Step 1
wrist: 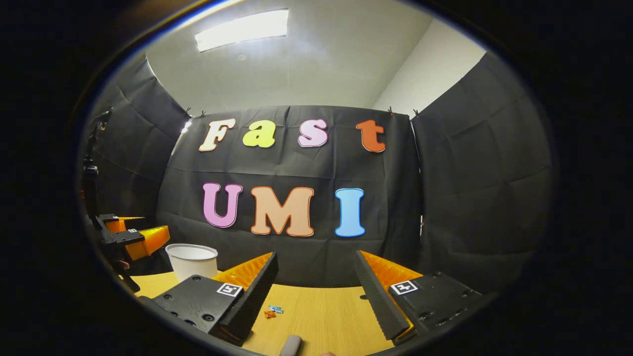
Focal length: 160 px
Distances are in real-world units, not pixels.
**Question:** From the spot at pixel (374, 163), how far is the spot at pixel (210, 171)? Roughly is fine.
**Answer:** 97 centimeters

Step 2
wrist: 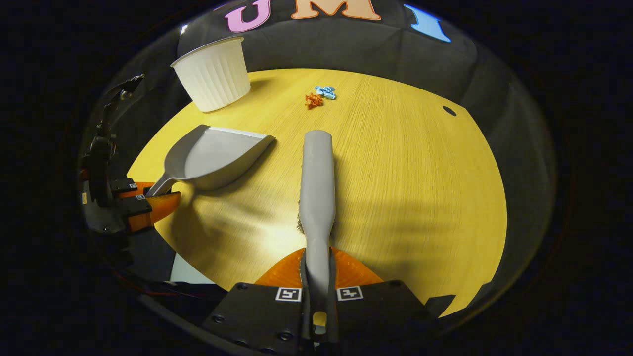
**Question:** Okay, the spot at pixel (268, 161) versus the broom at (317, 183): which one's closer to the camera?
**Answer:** The broom at (317, 183)

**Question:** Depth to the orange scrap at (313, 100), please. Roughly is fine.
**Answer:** 27 centimeters

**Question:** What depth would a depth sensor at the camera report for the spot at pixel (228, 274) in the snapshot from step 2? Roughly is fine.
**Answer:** 13 centimeters

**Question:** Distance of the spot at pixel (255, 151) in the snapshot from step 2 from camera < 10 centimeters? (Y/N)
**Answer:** N

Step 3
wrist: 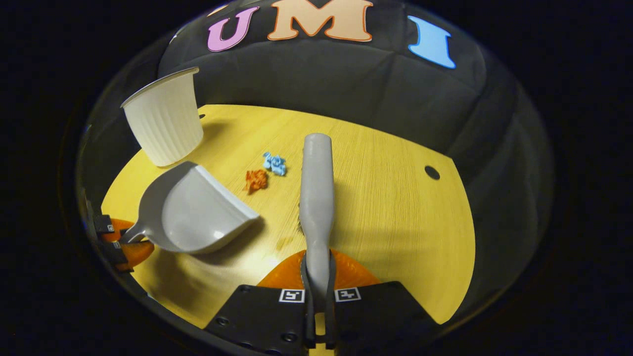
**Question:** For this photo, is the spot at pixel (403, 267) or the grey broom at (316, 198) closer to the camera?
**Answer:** The grey broom at (316, 198)

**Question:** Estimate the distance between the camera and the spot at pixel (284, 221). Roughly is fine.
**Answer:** 22 centimeters

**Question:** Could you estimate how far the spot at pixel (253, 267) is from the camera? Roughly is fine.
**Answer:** 16 centimeters

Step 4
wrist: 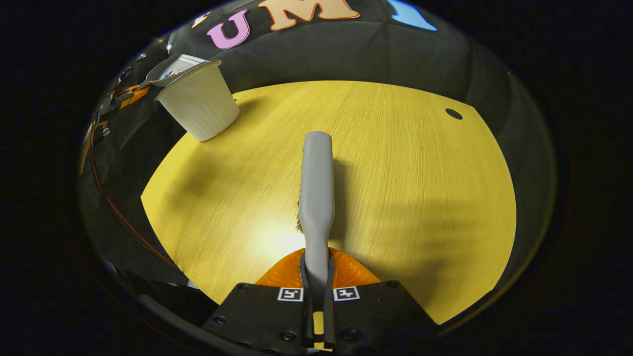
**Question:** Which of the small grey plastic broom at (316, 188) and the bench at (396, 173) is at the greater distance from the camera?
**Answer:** The bench

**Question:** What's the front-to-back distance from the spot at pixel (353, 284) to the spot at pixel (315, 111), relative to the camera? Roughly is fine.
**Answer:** 18 centimeters

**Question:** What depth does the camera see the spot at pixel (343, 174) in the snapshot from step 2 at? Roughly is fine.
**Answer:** 19 centimeters

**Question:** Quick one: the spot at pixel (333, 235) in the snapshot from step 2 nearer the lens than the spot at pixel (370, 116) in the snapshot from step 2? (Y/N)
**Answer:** Y

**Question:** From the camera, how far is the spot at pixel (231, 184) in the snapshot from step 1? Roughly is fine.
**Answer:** 77 centimeters

